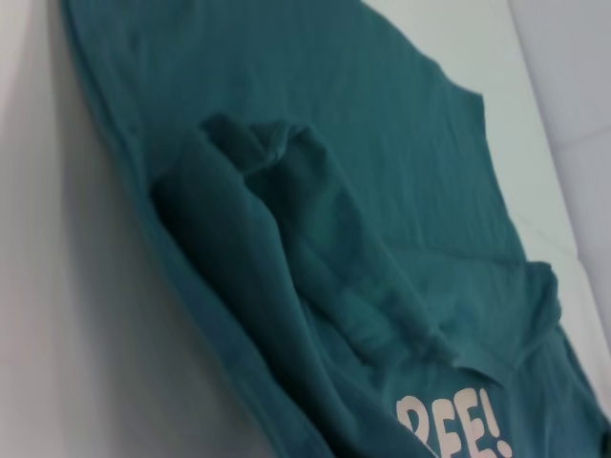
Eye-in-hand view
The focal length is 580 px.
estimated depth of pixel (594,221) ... 86.1 cm
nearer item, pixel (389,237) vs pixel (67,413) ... pixel (67,413)
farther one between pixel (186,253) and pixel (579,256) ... pixel (579,256)
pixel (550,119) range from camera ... 93.7 cm
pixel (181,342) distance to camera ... 24.0 cm
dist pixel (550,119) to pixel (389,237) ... 65.2 cm
